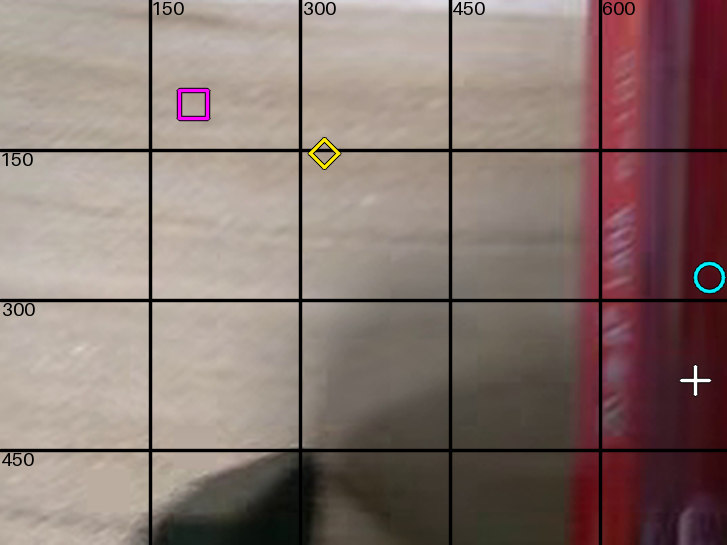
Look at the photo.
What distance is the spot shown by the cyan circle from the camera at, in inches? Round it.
3 in
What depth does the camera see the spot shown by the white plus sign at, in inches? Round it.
3 in
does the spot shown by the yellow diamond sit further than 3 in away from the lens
Yep
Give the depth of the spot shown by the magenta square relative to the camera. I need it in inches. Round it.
5 in
